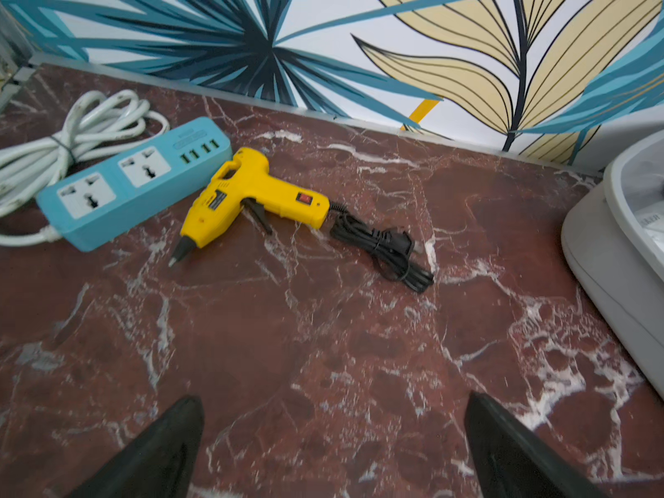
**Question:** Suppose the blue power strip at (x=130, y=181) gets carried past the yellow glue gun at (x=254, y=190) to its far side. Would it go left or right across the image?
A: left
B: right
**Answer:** B

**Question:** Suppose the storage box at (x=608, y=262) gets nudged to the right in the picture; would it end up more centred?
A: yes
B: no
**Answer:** B

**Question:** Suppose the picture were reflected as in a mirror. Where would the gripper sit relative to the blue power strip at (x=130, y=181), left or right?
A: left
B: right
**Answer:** A

